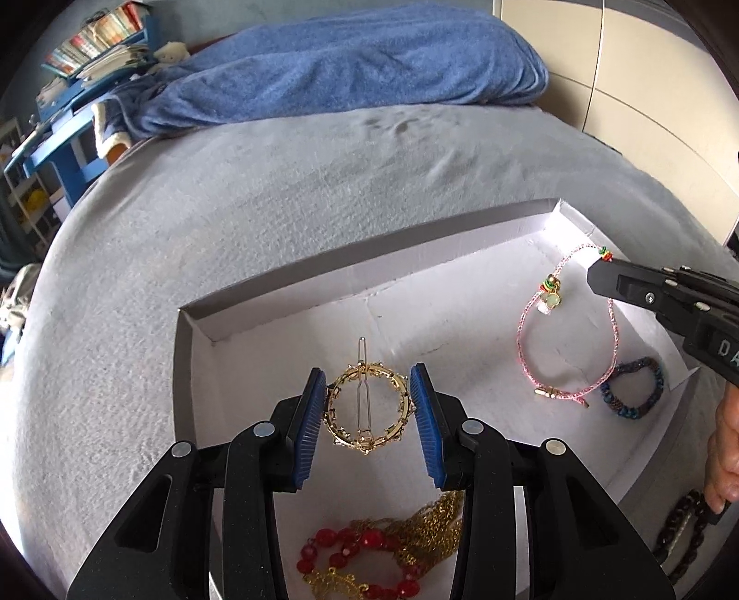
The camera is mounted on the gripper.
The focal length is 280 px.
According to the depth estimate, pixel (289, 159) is 33.1 cm from the camera.
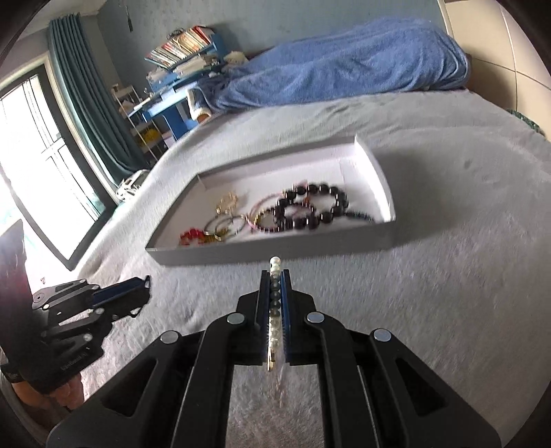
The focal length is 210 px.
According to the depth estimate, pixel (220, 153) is 53.6 cm from the camera.
